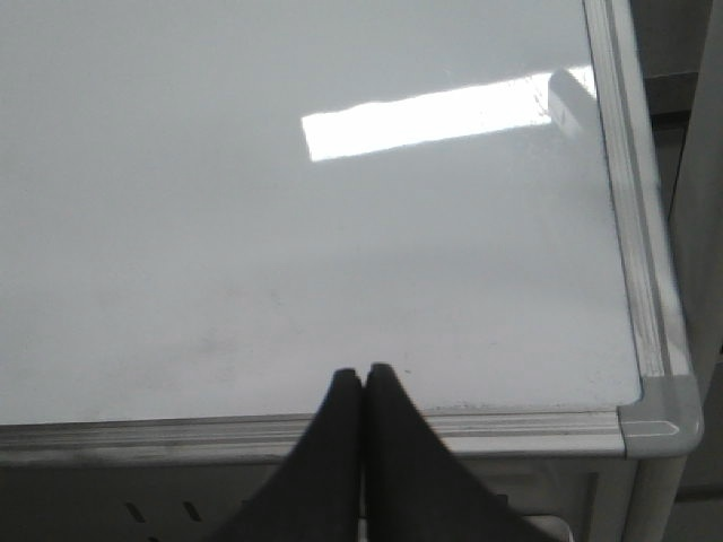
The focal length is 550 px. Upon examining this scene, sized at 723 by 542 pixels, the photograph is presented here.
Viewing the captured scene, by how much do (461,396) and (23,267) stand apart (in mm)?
223

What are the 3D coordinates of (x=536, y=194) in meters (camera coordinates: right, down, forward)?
(0.079, -0.030, 0.258)

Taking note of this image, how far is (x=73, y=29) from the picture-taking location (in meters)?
0.300

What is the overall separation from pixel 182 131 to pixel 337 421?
0.770 feet

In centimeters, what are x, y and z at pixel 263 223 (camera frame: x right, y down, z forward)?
(-5.0, -1.8, 27.2)

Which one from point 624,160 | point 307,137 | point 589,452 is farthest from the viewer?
point 307,137

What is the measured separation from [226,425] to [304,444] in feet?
0.597

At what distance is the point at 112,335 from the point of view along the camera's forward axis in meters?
0.267

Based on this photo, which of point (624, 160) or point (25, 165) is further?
point (25, 165)

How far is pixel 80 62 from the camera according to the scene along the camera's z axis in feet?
0.974

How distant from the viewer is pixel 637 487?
11.85 inches

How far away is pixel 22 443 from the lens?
25.7cm

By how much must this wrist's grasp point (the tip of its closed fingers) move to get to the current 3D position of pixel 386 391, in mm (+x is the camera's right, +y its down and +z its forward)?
(3, -8, -17)

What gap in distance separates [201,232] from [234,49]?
0.322 feet

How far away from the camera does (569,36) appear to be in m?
0.274

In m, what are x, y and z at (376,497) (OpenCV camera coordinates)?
(0.002, 0.034, 0.080)

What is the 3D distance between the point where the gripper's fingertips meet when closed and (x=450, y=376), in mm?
133

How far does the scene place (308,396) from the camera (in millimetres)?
250

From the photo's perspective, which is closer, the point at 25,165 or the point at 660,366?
the point at 660,366

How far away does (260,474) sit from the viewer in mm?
324

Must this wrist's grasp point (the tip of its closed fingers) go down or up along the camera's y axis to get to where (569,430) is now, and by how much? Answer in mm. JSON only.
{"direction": "down", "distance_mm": 39}

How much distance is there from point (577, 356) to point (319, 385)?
114mm

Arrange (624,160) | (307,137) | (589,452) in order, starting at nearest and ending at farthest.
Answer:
(589,452), (624,160), (307,137)

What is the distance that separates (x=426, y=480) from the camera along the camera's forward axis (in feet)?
0.240

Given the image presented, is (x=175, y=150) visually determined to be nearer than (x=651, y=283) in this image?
No

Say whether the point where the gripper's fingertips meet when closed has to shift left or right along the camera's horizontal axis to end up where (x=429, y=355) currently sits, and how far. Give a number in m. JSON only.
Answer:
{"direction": "right", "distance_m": 0.028}

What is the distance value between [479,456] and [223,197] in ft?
0.562
